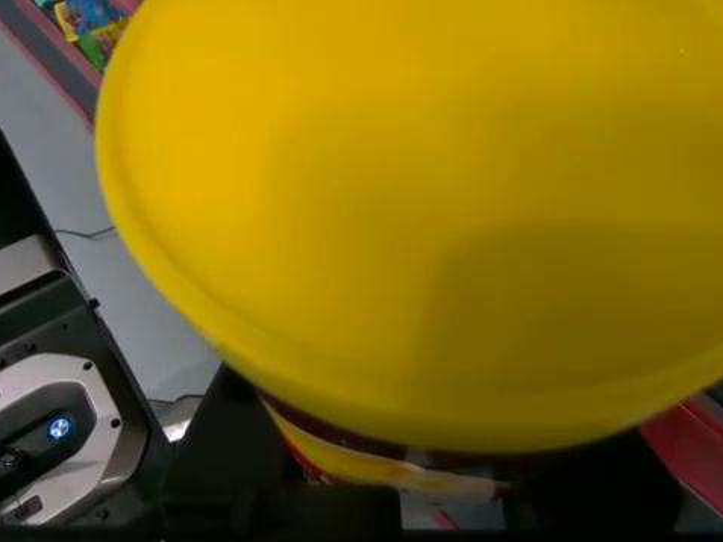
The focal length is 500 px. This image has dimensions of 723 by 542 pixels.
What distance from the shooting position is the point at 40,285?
44.3cm

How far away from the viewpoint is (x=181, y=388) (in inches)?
46.25

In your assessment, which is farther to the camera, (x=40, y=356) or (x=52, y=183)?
(x=52, y=183)

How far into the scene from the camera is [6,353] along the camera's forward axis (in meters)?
0.420

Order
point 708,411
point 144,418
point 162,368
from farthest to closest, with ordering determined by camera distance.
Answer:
1. point 162,368
2. point 144,418
3. point 708,411

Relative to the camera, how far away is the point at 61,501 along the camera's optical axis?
1.172 feet

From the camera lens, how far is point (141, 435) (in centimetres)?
39.0

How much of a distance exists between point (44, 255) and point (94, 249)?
102.9 centimetres

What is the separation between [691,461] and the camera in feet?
0.780

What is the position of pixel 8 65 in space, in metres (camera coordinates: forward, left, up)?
(1.684, 1.230, 0.716)

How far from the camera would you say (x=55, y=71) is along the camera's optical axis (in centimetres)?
153.1

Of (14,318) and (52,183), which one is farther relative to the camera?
(52,183)

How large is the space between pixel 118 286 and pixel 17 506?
3.421 feet

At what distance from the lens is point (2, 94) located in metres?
1.631

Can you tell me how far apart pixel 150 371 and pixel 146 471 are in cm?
89.4

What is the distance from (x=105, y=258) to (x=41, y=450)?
42.71 inches

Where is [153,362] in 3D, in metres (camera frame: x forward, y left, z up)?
(1.206, 0.512, -0.227)
